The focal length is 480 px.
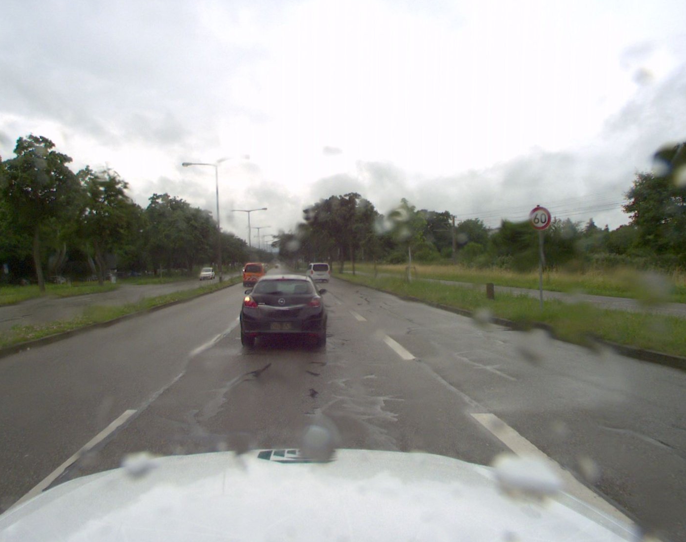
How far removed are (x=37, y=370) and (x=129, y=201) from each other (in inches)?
1663

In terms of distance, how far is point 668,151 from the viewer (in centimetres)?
3789

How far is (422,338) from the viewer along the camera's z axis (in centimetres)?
1065

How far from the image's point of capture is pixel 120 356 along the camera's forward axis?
8162 mm

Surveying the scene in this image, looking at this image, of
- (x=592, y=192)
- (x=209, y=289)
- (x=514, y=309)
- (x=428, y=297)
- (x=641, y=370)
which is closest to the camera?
(x=641, y=370)

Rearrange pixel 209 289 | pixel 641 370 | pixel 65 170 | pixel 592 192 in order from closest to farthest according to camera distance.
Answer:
pixel 641 370, pixel 592 192, pixel 209 289, pixel 65 170

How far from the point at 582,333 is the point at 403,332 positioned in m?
3.68

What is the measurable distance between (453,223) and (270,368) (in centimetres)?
7620

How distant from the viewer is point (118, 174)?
143 feet

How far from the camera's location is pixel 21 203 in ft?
103

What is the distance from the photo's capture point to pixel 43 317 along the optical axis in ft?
36.5

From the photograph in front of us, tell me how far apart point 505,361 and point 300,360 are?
3331mm

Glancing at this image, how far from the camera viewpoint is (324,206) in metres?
63.9

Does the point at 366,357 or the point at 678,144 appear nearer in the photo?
the point at 366,357

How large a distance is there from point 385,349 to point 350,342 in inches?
40.7

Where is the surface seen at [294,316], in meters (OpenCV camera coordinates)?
(-0.91, 0.80, 8.44)

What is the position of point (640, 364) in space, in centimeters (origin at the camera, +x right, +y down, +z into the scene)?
(455, 144, 803)

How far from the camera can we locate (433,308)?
18.0 metres

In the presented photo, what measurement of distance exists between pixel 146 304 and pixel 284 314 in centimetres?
1044

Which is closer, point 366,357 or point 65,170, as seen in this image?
point 366,357

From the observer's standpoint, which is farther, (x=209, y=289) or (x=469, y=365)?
(x=209, y=289)

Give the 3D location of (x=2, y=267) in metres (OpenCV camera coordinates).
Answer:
(-45.75, -0.45, 58.97)

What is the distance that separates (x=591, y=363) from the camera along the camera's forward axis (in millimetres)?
8005
